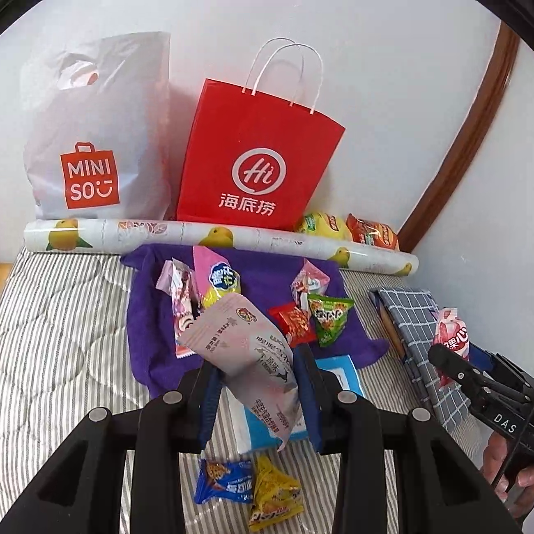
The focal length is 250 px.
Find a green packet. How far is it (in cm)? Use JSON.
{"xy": [330, 310], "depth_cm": 36.1}
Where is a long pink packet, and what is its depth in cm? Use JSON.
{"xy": [232, 334], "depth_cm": 10.6}
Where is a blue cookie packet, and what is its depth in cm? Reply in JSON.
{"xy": [229, 481], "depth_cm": 19.6}
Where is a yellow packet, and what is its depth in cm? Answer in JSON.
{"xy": [277, 499], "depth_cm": 17.4}
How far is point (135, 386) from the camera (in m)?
0.248
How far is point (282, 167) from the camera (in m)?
0.363
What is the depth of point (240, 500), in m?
0.187
